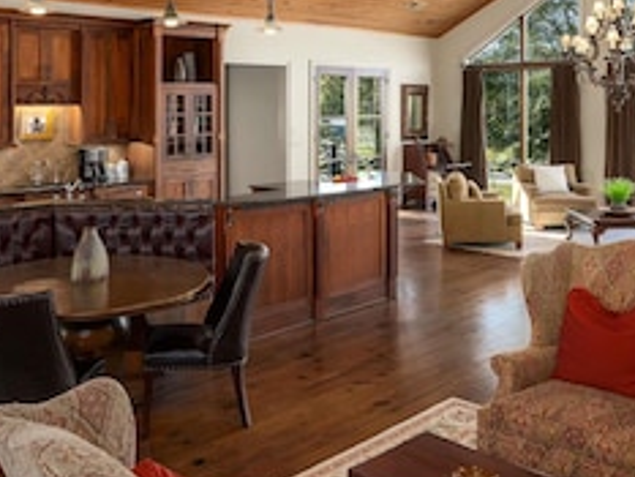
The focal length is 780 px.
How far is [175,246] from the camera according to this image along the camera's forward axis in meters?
5.23

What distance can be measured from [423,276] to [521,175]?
11.5 feet

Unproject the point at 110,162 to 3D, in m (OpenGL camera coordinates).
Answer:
(-2.19, 0.84, -8.18)

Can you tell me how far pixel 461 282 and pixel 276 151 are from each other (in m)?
3.83

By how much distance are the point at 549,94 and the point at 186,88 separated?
579cm

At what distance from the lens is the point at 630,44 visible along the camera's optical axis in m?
7.01

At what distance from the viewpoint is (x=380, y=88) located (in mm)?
11365

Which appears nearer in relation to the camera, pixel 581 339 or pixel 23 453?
pixel 23 453

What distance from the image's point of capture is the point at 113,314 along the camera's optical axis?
343 cm

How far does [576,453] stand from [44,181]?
618 cm

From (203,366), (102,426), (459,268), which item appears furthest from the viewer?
(459,268)

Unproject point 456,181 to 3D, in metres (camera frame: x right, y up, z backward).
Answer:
(1.58, 0.69, -8.91)

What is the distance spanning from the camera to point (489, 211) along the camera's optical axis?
8.83 meters

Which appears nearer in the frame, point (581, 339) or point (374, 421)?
point (581, 339)

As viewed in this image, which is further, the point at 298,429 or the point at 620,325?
the point at 298,429

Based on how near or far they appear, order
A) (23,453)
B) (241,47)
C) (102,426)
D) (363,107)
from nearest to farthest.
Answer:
(23,453) < (102,426) < (241,47) < (363,107)

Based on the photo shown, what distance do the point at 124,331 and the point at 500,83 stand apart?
347 inches

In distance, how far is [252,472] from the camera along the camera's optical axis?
3.61 m

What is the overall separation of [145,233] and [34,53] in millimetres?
3321

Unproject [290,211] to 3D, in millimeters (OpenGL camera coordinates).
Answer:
(-202, 223, -5705)

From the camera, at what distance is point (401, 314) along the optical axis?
621cm

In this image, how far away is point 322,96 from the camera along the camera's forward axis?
409 inches

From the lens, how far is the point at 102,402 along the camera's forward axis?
75.5 inches
